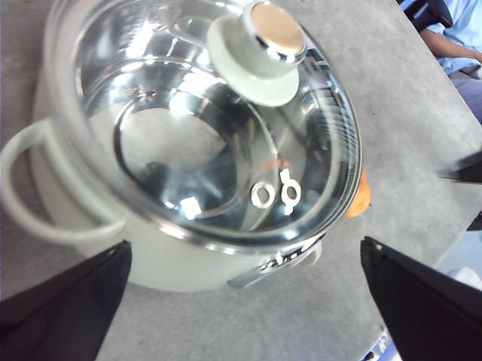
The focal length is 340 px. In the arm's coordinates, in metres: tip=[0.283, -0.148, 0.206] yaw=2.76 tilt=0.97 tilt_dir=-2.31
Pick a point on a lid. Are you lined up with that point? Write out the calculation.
Lid: at (205, 109)
Where the gripper would land if lowered vertically: (137, 320)
Offset right in the image ≈ 0.028 m
Offset up in the image ≈ 0.202 m
Image right, in the arm's axes = (cos(yaw), sin(yaw)) = (cos(2.76), sin(2.76)) = (-0.928, 0.372)
Image up, in the arm's axes = (-sin(yaw), cos(yaw)) = (-0.372, -0.928)
Move = offset right * image right + offset up * image up = 0.028 * (-0.928, 0.372) + 0.202 * (-0.372, -0.928) = (-0.101, -0.177) m
Goal = tip + move = (0.283, -0.148) + (-0.101, -0.177) = (0.182, -0.325) m
Length of the move = sqrt((-0.101)^2 + (-0.177)^2) = 0.204 m
Lined up (within 0.02 m)? 0.204 >= 0.02, so no
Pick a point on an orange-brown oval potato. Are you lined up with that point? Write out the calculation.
Orange-brown oval potato: at (364, 197)
Where the gripper would land if lowered vertically: (137, 320)
Offset right in the image ≈ 0.237 m
Offset up in the image ≈ 0.147 m
Image right, in the arm's axes = (cos(yaw), sin(yaw)) = (cos(2.76), sin(2.76)) = (-0.928, 0.372)
Image up, in the arm's axes = (-sin(yaw), cos(yaw)) = (-0.372, -0.928)
Move = offset right * image right + offset up * image up = 0.237 * (-0.928, 0.372) + 0.147 * (-0.372, -0.928) = (-0.275, -0.048) m
Goal = tip + move = (0.283, -0.148) + (-0.275, -0.048) = (0.008, -0.196) m
Length of the move = sqrt((-0.275)^2 + (-0.048)^2) = 0.279 m
Lined up (within 0.02 m)? 0.279 >= 0.02, so no
